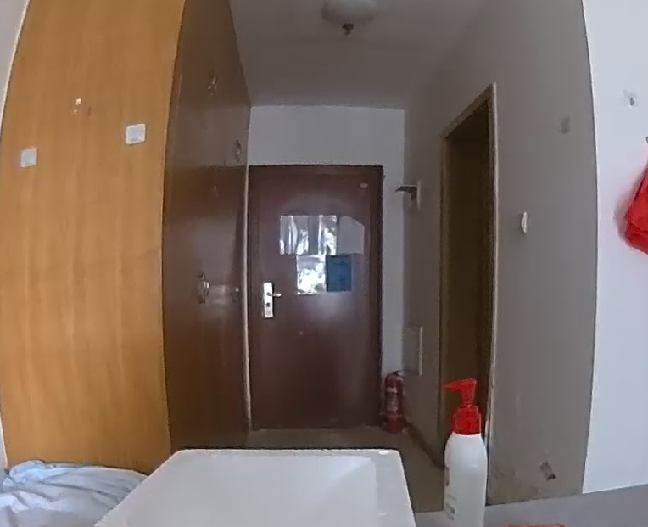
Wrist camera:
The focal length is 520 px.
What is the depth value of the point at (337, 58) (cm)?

The camera is 325 cm from the point at (337, 58).

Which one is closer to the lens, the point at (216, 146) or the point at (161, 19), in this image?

Going with the point at (161, 19).

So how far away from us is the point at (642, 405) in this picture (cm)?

Roughly 141 cm.

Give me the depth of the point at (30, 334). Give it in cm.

Around 142 cm.

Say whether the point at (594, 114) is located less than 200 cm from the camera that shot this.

Yep

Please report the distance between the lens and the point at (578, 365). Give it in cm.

Close to 150 cm.

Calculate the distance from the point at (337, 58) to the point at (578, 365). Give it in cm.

That's roughly 253 cm.

